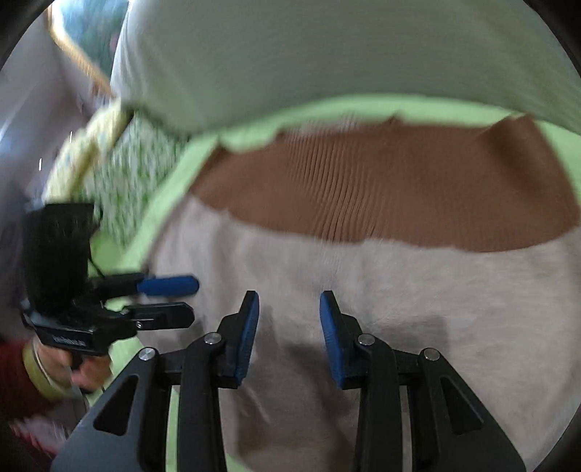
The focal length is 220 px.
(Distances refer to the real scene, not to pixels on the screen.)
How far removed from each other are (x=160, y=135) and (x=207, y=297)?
1.328 feet

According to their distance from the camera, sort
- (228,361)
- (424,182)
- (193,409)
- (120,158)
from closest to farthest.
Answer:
(193,409), (228,361), (424,182), (120,158)

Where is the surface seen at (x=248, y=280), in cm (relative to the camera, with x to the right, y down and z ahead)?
(-3.6, 3.4, 19.3)

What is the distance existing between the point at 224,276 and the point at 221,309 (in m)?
0.034

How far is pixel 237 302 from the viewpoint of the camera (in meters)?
0.187

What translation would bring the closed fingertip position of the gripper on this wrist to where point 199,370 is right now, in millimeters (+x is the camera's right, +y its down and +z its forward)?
(-31, 5, -69)

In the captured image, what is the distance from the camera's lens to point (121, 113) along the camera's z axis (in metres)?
0.400

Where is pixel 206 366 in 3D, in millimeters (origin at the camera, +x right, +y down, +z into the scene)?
(-28, 41, 62)

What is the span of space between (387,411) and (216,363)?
0.193 feet

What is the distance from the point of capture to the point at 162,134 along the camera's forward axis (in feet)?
1.306

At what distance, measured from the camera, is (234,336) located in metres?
0.082

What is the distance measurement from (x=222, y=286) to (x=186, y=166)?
12.94 inches

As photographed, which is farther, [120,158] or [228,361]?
[120,158]

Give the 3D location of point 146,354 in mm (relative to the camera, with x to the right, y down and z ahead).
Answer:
(-55, 43, 65)

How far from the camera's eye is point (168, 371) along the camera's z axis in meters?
0.063

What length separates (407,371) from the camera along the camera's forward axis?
2.47 inches

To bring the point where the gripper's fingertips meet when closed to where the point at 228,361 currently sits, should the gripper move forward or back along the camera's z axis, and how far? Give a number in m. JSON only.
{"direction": "back", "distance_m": 0.059}

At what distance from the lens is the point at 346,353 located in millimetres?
72

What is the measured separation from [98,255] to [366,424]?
67.2 cm

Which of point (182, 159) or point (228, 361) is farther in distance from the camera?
point (182, 159)

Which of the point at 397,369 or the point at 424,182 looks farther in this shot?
the point at 424,182

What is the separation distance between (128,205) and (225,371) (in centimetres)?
52.4

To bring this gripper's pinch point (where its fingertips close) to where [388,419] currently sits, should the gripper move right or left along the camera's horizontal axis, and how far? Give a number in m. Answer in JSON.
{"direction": "right", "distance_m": 0.025}

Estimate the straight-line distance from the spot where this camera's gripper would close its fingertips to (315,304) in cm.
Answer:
3.0

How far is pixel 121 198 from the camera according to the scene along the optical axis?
0.414 meters

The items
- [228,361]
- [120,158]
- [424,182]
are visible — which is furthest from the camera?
[120,158]

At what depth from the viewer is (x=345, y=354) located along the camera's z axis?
72mm
